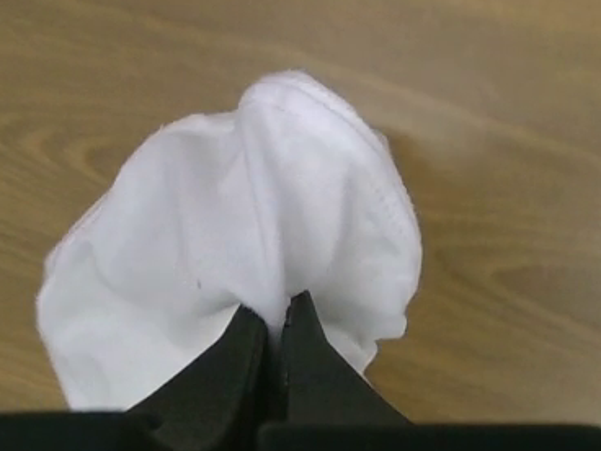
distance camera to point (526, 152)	8.8 inches
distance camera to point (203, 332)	5.7 inches
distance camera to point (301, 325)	4.6 inches
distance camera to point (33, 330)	10.9 inches
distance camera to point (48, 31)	10.5 inches
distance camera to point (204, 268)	5.4 inches
